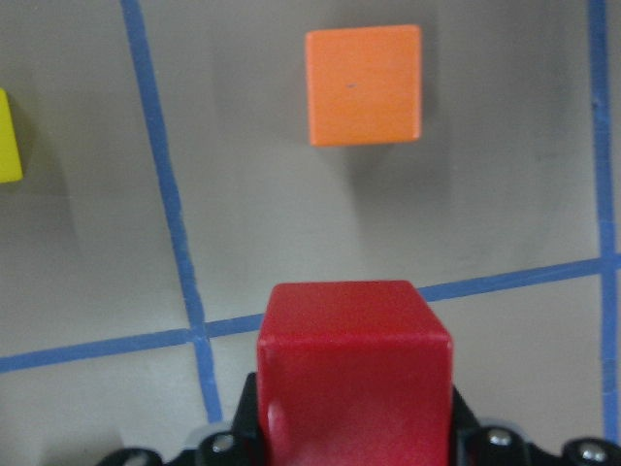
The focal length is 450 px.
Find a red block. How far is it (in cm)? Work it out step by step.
Pixel: (354, 373)
Endpoints: (258, 373), (450, 373)
Span in pixels = 450 - 258 = 192 px
Physical span: about 5.0 cm
Depth = focal length * physical span / span in pixels = 450 * 5.0 / 192 = 11.7 cm
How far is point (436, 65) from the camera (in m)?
0.244
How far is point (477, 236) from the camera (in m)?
0.262
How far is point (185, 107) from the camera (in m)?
0.245
